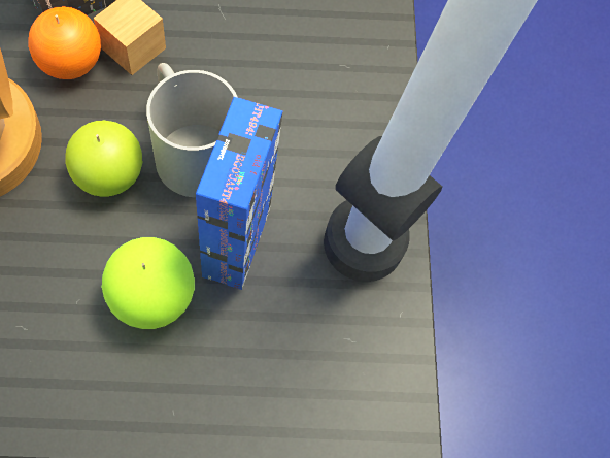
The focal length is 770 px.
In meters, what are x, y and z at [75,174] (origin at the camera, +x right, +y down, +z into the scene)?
(-0.214, -0.051, 0.705)

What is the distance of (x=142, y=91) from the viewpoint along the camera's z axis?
803 mm

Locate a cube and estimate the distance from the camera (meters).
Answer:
[131,32], 0.771 meters

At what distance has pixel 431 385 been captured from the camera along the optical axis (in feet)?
2.325

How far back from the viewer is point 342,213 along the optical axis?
730mm

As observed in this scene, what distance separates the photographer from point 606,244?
58.25 inches

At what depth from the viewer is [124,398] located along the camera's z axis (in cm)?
67.5

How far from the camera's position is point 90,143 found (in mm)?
698

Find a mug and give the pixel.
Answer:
(185, 123)

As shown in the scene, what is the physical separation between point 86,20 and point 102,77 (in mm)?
65

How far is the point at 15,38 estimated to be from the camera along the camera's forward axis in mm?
814

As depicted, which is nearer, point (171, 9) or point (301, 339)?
point (301, 339)

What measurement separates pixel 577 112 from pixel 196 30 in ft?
3.289

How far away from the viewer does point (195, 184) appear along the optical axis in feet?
2.405

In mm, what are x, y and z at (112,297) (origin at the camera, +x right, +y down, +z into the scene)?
(-165, 59, 650)

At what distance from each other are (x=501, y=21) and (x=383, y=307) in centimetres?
34.6

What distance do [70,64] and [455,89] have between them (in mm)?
425
